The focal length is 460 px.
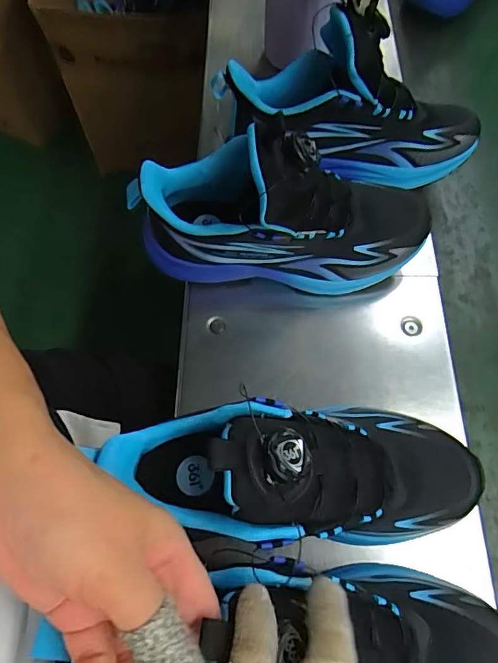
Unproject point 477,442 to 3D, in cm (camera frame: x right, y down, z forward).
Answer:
(19.3, 9.3, 39.5)

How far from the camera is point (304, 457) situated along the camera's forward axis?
0.824 ft

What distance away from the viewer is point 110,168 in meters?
1.39

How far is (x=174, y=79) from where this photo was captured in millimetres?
1045

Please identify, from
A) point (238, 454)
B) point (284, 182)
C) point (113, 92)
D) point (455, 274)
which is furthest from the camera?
point (113, 92)

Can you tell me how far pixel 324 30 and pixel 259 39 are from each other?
0.28m

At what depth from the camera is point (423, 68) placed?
2.151 ft

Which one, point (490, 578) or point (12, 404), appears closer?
point (12, 404)

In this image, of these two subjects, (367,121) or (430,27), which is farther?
(430,27)

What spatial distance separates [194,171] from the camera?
0.37m

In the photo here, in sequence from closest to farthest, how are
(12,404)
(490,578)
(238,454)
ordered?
(12,404) → (238,454) → (490,578)

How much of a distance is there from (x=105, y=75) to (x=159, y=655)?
1194 millimetres

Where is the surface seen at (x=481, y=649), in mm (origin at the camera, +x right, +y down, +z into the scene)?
(134, 183, 274)

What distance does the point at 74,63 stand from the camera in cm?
105.5

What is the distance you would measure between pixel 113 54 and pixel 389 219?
0.93m

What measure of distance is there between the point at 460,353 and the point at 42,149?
1391mm

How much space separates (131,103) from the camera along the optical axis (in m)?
1.14

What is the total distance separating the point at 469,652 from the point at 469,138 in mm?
412

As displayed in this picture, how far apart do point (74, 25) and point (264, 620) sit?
114.0 centimetres

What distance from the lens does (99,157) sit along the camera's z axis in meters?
1.36

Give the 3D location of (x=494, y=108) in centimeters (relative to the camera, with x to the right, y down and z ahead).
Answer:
(30.0, -27.3, 55.3)

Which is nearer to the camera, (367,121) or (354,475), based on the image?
(354,475)

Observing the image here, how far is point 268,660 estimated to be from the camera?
0.20m
